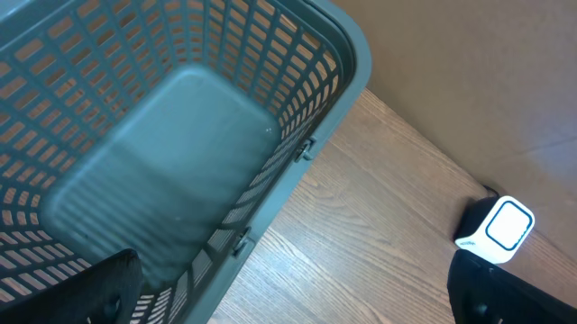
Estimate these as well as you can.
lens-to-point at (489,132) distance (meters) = 0.57
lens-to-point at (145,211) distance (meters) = 0.46
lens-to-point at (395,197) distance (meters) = 0.61
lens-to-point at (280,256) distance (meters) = 0.52
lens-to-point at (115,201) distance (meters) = 0.46
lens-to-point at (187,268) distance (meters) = 0.45
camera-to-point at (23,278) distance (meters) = 0.29
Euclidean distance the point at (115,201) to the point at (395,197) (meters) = 0.52
